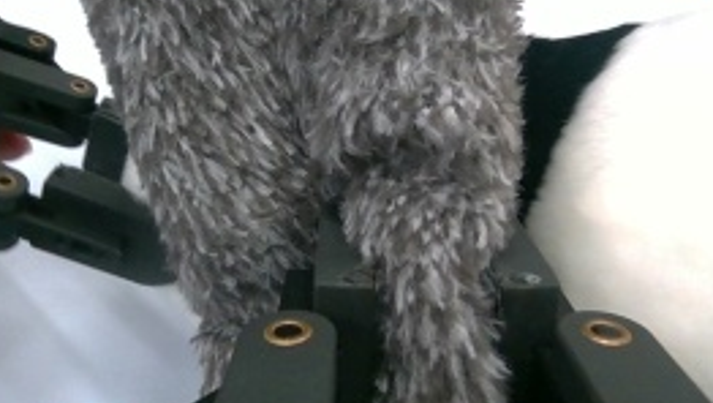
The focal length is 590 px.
**Distance of the cloth at (333,55) from camera < 6 centimeters? (Y/N)**
N

**Distance of the spot at pixel (352,63) from camera < 6 centimeters? (Y/N)**
N

**Distance of the spot at pixel (17,102) from camera < 35 centimeters? (Y/N)**
Y

**Distance of the spot at pixel (393,221) from camera < 11 centimeters? (Y/N)**
Y

**Distance of the spot at pixel (104,208) from camera < 22 centimeters? (Y/N)**
Y

